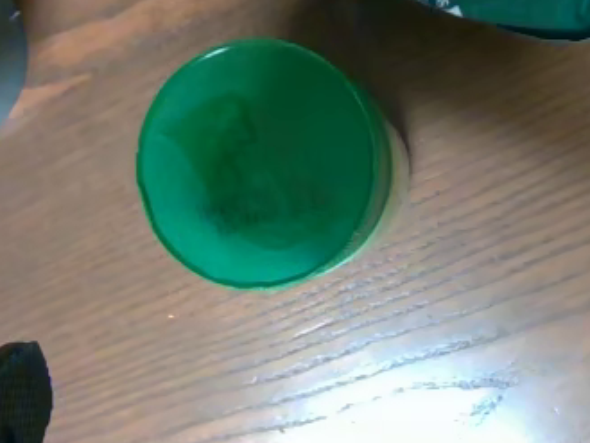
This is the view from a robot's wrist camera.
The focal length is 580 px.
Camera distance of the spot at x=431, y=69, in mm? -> Its depth is about 217 mm.
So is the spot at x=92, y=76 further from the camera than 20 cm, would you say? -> yep
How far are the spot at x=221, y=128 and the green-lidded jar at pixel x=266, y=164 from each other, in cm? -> Estimated: 1.5 cm.
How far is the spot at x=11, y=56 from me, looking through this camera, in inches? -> 10.0 in or so.
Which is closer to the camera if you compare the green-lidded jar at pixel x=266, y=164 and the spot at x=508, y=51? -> The nearer one is the green-lidded jar at pixel x=266, y=164.
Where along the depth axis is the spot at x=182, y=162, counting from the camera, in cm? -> I'd say 15.7 cm.
